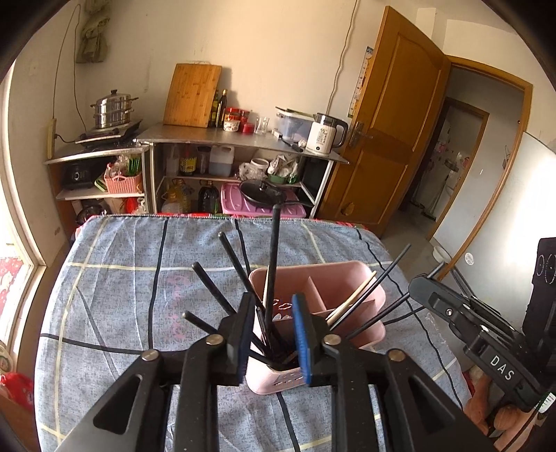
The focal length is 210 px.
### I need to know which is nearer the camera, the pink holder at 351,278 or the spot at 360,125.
pink holder at 351,278

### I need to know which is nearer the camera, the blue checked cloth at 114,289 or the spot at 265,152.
blue checked cloth at 114,289

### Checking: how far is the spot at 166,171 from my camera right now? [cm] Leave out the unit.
123.6

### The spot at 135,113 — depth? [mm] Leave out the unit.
1020

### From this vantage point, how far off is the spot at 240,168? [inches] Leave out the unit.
55.1

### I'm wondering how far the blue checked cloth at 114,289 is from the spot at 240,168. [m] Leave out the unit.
1.270

